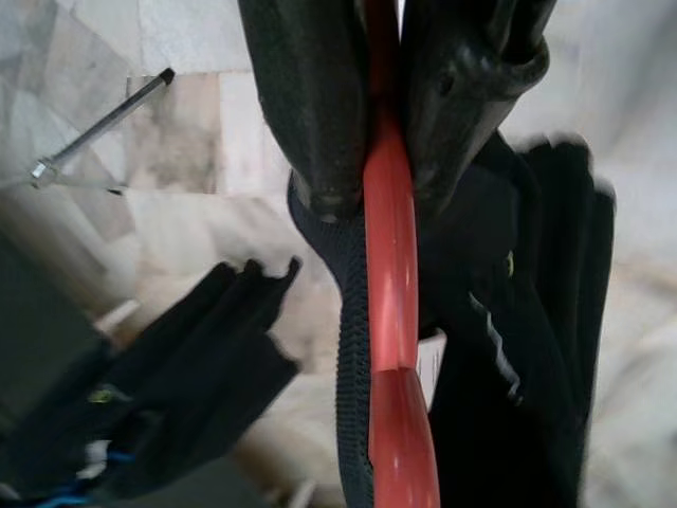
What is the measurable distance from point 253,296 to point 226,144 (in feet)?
1.272

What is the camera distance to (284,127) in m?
0.067

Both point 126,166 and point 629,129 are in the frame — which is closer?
point 629,129

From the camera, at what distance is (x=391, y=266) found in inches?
2.74

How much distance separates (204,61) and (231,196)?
325 mm

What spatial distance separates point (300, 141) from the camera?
0.220 ft

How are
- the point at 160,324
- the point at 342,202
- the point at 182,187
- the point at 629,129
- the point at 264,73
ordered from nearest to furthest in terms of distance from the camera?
the point at 264,73 → the point at 342,202 → the point at 629,129 → the point at 160,324 → the point at 182,187

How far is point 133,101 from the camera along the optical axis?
0.948 meters

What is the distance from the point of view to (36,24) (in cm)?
108.6

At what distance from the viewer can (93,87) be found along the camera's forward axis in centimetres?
111.5

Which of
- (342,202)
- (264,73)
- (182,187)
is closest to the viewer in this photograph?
(264,73)

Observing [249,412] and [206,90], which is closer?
[249,412]

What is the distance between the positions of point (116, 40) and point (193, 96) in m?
0.236

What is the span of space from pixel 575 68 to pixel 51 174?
1025 millimetres

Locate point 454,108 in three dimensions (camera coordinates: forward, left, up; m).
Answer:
(0.061, -0.017, 0.022)

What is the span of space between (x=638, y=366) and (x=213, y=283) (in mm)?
976

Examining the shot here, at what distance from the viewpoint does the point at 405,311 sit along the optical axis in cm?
7.1

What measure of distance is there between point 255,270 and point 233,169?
0.886 ft

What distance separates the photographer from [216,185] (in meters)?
1.115

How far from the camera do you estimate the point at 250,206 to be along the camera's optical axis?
43.56 inches

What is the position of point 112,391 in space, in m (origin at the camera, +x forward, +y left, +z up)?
(0.797, 0.429, -0.251)

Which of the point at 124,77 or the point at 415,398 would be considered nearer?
the point at 415,398

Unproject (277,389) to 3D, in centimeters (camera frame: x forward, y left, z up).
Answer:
(82.3, 11.8, -25.5)
